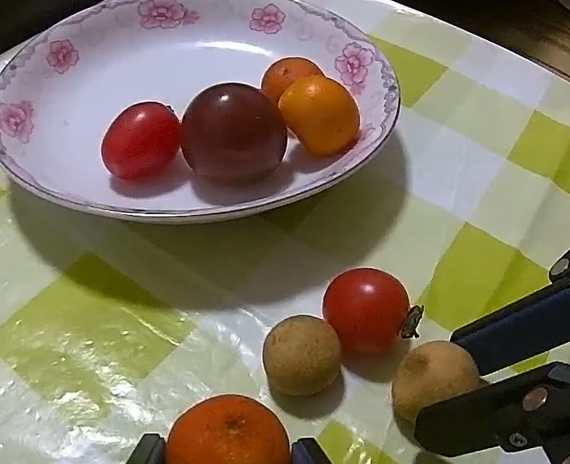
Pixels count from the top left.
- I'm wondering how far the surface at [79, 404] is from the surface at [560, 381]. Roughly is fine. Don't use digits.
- fourteen centimetres
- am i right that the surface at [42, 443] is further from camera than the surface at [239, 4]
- nope
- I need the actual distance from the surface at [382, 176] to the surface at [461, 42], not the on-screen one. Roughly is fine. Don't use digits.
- fifteen centimetres
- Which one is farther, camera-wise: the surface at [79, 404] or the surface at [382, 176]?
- the surface at [382, 176]
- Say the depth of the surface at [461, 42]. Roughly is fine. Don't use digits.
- thirty-four centimetres
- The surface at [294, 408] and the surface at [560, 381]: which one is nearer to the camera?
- the surface at [560, 381]
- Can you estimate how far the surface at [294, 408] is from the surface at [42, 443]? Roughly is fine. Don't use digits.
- eight centimetres
